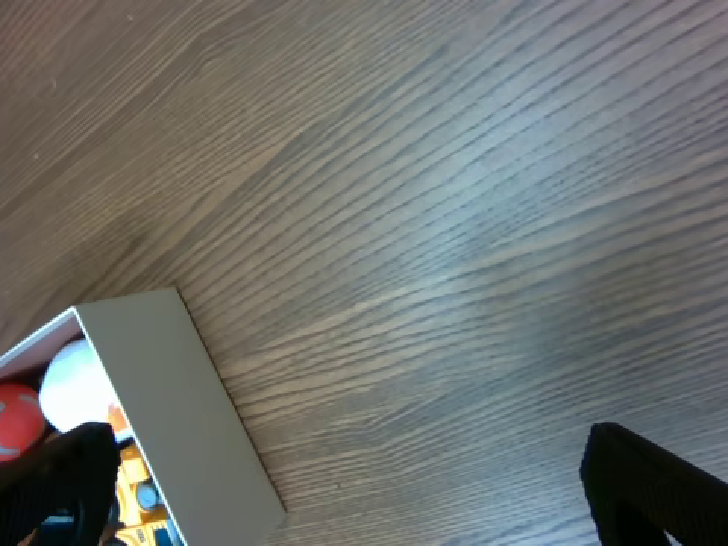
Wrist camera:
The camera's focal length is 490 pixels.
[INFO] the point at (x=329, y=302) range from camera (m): 0.331
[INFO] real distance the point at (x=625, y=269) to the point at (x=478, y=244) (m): 0.079
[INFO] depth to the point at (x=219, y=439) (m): 0.336
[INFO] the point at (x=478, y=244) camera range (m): 0.295
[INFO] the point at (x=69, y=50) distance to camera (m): 0.385
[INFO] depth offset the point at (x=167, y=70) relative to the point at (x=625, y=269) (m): 0.085
